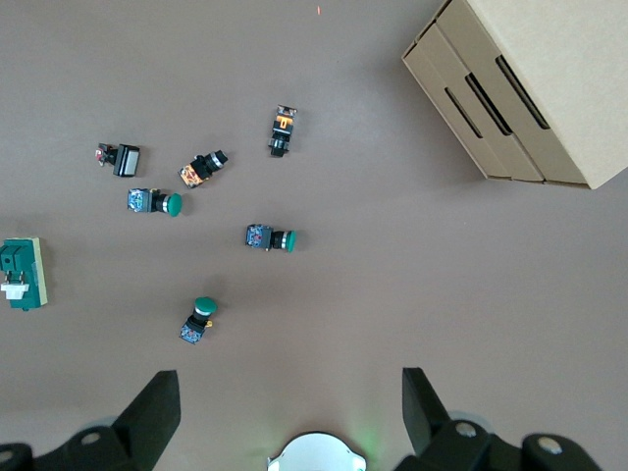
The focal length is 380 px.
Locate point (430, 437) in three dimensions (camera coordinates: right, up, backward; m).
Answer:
(0.034, -0.060, -0.114)

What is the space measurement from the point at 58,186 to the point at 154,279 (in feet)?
0.722

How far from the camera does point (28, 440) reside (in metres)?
0.729

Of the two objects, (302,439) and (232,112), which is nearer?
(232,112)

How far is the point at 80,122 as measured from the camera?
613 mm

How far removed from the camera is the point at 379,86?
1.970ft

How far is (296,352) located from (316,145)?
14.52 inches

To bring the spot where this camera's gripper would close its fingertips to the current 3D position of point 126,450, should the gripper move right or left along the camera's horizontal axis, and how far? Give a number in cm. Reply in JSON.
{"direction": "left", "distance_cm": 4.4}

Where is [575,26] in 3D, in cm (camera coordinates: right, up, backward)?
(24.3, 19.7, -35.3)

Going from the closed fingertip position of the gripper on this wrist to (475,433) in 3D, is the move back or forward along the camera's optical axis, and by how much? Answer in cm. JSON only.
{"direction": "back", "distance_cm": 6.2}

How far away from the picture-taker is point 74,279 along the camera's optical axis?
0.665 metres

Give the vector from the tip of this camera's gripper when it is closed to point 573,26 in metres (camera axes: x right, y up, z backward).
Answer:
(0.252, 0.258, -0.190)

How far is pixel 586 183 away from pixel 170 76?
1.925 feet

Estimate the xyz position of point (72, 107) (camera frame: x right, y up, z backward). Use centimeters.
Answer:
(-39.5, 21.0, -60.8)

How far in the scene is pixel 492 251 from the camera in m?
0.653

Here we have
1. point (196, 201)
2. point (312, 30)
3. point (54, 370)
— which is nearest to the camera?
point (312, 30)

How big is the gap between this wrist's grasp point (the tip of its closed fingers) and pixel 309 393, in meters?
0.592

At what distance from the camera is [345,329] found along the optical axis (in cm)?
68.3

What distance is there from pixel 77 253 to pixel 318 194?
432 millimetres

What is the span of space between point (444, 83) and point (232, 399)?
645 mm

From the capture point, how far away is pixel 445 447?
0.317ft

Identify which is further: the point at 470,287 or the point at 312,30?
the point at 470,287

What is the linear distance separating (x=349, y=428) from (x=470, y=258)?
1.285 ft

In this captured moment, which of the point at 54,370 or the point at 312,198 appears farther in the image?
the point at 54,370

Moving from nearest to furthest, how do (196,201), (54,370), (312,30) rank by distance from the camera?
(312,30), (196,201), (54,370)

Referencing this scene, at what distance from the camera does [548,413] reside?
2.344ft

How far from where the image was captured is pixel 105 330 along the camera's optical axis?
684 millimetres
